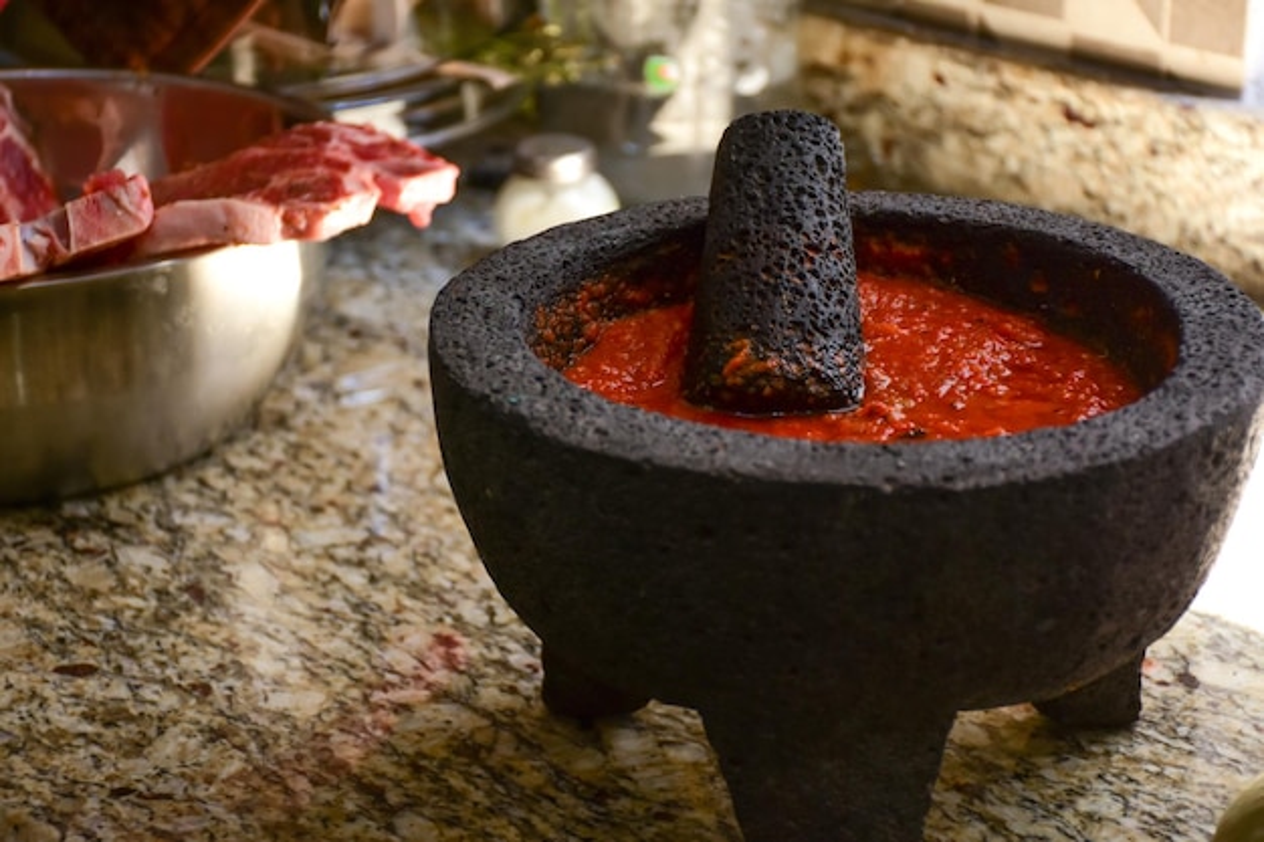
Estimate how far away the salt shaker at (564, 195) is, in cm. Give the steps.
Edge pixels: (493, 225), (614, 188)
Physical size: about 4.8 cm
Size in the image = sqrt((614 - 493)^2 + (225 - 188)^2) = 127 px
Focal length: about 2970 px
Depth = focal length * physical size / size in the image = 2970 * 4.8 / 127 = 112.3 cm
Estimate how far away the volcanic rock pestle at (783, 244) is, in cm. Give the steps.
Edge pixels: (773, 110), (772, 415)
Physical size: about 8.0 cm
Size in the image = sqrt((773 - 772)^2 + (415 - 110)^2) = 305 px
Depth = focal length * physical size / size in the image = 2970 * 8.0 / 305 = 77.9 cm
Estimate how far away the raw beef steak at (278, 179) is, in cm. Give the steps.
Edge pixels: (151, 196), (455, 169)
Physical size: about 9.8 cm
Size in the image = sqrt((455 - 151)^2 + (196 - 169)^2) = 305 px
Depth = focal length * physical size / size in the image = 2970 * 9.8 / 305 = 95.4 cm
